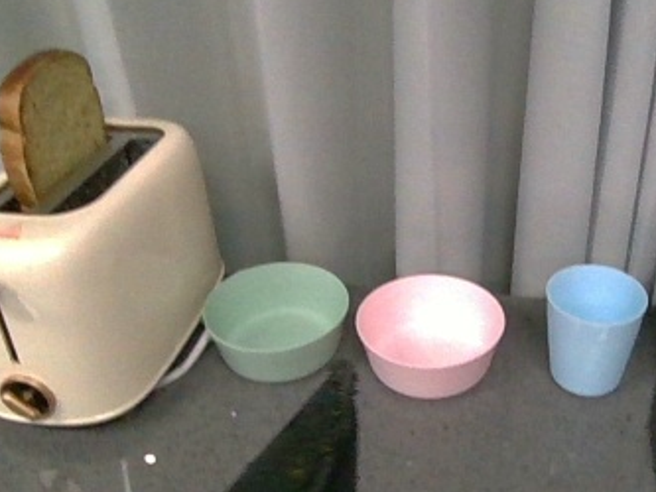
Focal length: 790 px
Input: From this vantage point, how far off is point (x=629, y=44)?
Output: Point (x=629, y=44) sits about 0.540m away.
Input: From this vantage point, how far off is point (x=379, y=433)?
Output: Point (x=379, y=433) sits about 0.573m away.
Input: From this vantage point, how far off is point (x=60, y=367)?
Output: Point (x=60, y=367) sits about 0.557m away.
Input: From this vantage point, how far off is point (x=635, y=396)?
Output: Point (x=635, y=396) sits about 0.580m away.
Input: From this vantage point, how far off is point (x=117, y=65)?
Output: Point (x=117, y=65) sits about 0.658m away.
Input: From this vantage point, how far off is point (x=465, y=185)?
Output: Point (x=465, y=185) sits about 0.645m away.
